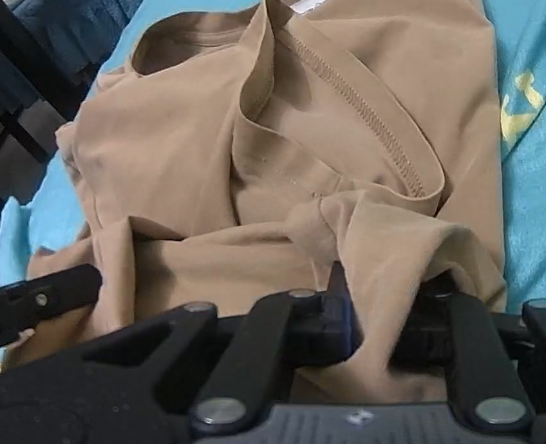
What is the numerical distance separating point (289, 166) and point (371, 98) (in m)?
0.04

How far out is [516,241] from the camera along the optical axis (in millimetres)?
156

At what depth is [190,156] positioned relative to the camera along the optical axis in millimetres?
216

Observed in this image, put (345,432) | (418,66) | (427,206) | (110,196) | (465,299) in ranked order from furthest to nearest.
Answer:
(110,196)
(418,66)
(427,206)
(465,299)
(345,432)

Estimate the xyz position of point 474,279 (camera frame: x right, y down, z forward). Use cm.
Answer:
(5.2, 1.6, 11.8)

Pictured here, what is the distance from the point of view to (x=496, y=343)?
7.5 cm

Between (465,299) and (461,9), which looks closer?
(465,299)

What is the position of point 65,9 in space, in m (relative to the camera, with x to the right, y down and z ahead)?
(-0.487, -0.449, 0.932)

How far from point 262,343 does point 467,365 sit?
0.114 ft

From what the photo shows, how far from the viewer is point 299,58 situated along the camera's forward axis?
21.4 centimetres

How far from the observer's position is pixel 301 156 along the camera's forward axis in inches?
7.57

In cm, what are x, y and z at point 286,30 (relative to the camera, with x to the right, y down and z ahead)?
(0.4, -9.2, 21.9)

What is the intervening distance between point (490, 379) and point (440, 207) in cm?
11.1

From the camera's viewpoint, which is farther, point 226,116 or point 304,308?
point 226,116

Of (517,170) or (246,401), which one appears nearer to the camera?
(246,401)

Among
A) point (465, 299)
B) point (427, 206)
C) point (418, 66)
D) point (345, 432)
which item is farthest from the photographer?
point (418, 66)

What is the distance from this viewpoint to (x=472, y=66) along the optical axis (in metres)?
0.19

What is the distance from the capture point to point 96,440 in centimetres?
5.4

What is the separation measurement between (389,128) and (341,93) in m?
0.03

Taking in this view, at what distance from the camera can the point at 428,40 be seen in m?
0.20

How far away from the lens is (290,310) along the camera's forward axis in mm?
97

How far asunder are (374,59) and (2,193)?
1599 millimetres
